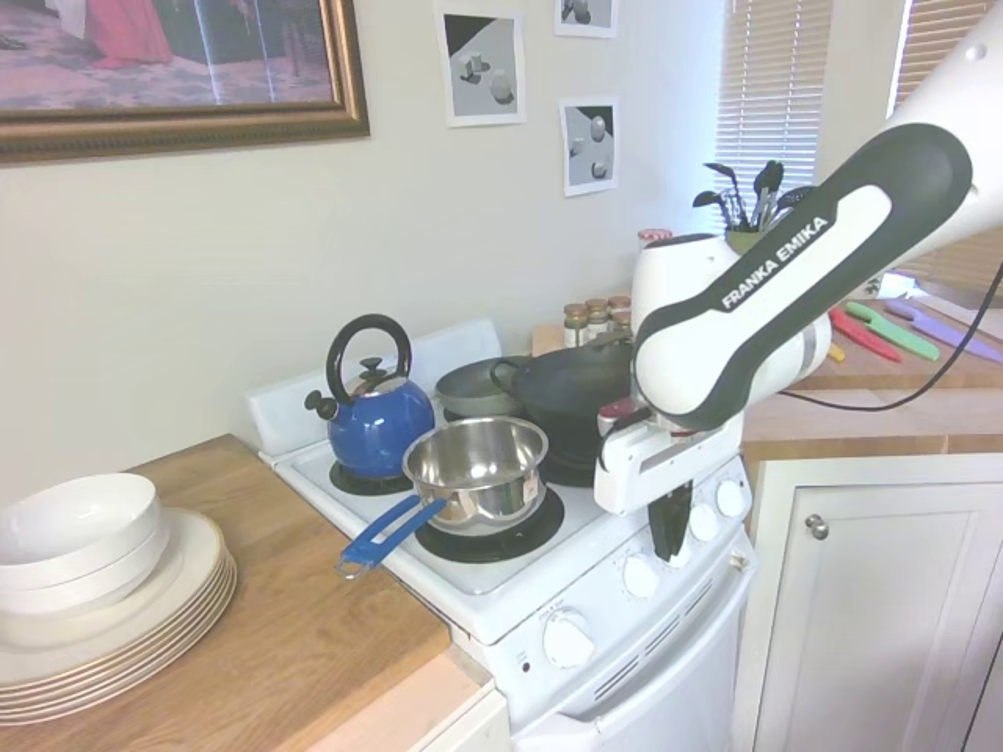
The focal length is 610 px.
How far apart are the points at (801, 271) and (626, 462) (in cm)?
25.1
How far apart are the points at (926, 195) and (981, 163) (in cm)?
2.9
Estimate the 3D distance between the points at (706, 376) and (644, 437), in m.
0.159
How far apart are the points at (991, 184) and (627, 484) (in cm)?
35.6
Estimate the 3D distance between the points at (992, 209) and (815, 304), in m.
0.098
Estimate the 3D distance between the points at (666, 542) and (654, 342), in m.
0.298
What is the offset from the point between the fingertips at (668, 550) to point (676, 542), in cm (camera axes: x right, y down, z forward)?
0.6, -1.2, -1.1
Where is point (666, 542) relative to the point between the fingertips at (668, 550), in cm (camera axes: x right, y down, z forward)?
-0.7, -1.4, -1.9
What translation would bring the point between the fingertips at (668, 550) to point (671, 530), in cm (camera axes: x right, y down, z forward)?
-0.4, -2.9, -2.7
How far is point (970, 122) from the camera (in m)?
0.323
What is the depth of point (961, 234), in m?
0.353
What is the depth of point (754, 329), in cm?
40.6
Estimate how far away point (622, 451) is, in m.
0.569
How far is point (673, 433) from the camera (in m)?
0.602
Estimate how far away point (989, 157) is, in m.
0.320
